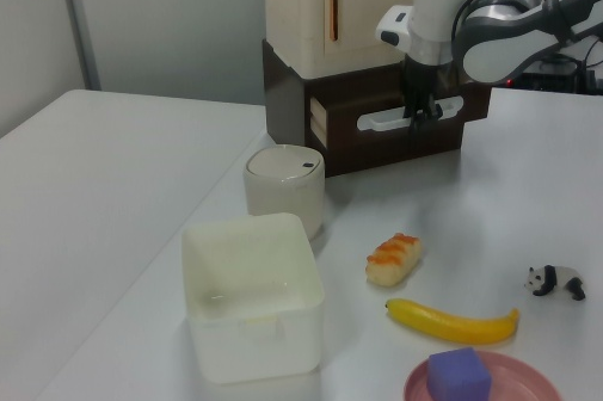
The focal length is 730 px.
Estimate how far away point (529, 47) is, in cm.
95.1
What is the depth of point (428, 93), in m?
1.19
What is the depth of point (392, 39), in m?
1.14
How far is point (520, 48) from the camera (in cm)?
95.4
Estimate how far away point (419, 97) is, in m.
1.21
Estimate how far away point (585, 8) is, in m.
0.90
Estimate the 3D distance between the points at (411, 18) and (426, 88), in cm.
12.7
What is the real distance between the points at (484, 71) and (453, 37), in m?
0.12
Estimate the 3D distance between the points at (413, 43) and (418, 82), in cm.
7.8
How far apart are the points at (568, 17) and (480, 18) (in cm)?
11.5
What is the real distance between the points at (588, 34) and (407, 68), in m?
0.30
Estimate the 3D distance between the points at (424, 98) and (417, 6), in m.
0.17
